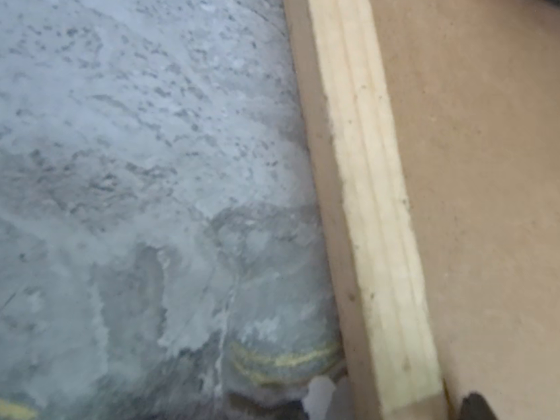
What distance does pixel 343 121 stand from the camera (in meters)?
0.09

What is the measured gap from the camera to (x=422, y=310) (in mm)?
91

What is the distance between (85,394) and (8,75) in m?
0.06

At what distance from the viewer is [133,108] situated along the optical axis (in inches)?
4.17

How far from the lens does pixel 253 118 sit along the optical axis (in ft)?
0.36

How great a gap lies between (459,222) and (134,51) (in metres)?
0.09

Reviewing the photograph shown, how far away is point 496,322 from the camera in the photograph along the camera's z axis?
0.364 feet

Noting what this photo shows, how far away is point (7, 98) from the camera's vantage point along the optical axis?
0.10 meters

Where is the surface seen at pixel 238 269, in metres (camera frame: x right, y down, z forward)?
(-0.008, 0.012, 0.107)

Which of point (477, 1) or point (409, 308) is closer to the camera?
point (409, 308)

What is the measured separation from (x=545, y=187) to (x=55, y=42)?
0.396 ft

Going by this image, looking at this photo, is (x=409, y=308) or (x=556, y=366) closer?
(x=409, y=308)

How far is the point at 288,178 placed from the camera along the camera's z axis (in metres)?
0.11

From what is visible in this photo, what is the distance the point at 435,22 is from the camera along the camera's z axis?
0.11 m

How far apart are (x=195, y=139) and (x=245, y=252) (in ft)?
0.09

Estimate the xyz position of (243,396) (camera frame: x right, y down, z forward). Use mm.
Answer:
(-6, 37, 105)

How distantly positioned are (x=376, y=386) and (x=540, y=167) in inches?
2.75

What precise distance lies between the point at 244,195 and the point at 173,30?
3.8 cm

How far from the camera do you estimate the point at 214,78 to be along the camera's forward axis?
108mm

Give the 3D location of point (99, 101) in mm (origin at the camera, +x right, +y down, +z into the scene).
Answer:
(-37, -22, 105)
